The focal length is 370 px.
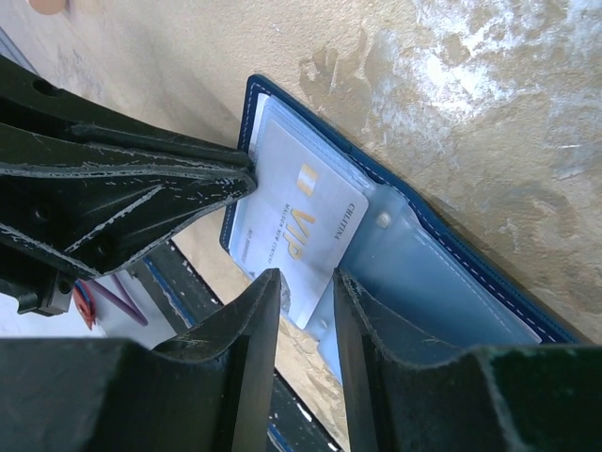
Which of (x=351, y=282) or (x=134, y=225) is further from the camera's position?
(x=134, y=225)

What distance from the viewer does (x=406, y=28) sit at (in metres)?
0.102

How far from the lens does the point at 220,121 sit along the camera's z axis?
184mm

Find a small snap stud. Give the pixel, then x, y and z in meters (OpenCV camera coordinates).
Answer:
(382, 217), at (0.025, -0.005, 0.128)

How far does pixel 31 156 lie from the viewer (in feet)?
0.385

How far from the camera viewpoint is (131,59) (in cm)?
22.9

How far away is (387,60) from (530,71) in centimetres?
4.0

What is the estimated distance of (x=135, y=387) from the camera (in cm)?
3.4

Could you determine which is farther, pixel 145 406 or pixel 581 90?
pixel 581 90

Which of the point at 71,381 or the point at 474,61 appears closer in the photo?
the point at 71,381

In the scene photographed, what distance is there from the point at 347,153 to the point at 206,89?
3.63 inches

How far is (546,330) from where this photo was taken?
0.101 m

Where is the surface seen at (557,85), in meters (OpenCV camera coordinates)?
(0.056, -0.033, 0.083)

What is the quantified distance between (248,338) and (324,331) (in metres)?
0.101

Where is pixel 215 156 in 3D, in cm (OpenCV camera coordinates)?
(-3.8, -3.1, 15.2)

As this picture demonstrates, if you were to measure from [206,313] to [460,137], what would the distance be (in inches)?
9.54

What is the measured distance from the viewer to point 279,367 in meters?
0.241

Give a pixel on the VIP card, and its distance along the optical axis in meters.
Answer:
[301, 221], 0.158 meters

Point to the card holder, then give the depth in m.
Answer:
[433, 282], 0.122 m

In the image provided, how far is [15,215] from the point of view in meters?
0.129
